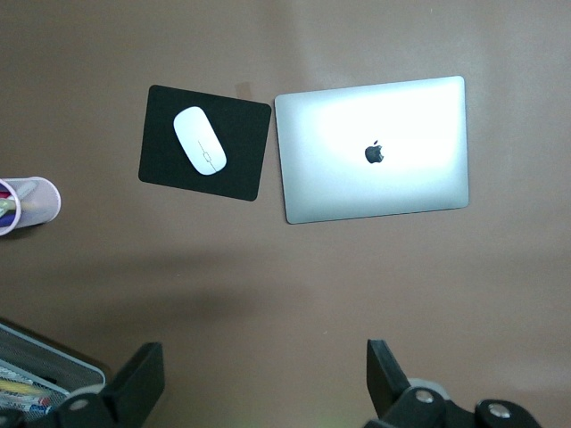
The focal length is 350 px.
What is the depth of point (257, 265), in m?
0.603
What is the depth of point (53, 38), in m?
0.567
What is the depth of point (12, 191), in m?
0.512
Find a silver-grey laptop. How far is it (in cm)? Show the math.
Position in the image: (373, 151)
Edge pixels: (280, 159), (465, 141)
Size in the image = √((465 − 280)² + (159 − 141)²) = 186 px
Real size ≈ 30.2 cm
Distance from the camera = focal length × real size / size in the image = 350 × 30.2 / 186 = 56.8 cm
